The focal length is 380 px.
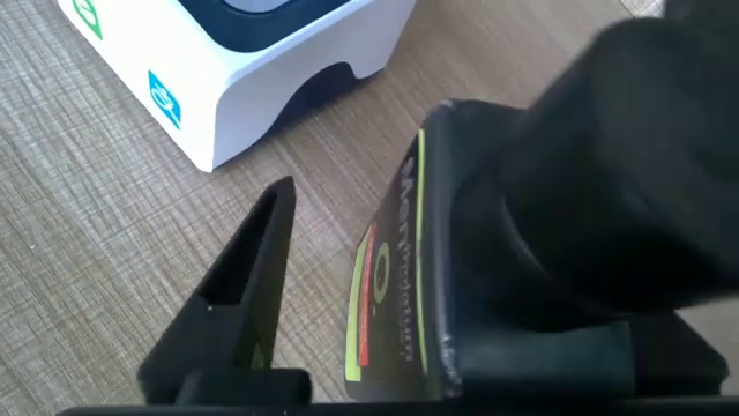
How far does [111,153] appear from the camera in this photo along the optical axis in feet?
0.451

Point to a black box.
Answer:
(422,266)

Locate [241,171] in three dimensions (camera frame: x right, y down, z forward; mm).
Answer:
(-50, -14, 152)

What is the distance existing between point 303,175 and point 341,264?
41 millimetres

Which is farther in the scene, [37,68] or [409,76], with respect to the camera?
[409,76]

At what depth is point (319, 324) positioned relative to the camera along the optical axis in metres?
0.144

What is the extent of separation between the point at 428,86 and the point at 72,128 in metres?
0.160

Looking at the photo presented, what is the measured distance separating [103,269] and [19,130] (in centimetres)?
5.9

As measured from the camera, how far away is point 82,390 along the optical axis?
0.115 m

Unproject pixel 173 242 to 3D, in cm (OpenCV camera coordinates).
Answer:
(-6.9, 1.3, 13.4)

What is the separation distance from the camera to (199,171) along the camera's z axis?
14.7 cm

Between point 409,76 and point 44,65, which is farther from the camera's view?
point 409,76

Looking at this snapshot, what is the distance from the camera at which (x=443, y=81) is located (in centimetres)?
20.7

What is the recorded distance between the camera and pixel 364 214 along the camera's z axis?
0.162 m

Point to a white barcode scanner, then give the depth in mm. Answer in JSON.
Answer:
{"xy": [231, 58], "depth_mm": 108}

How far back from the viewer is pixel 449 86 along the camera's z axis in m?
0.207

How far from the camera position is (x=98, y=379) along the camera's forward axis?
0.381ft

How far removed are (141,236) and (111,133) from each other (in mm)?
42
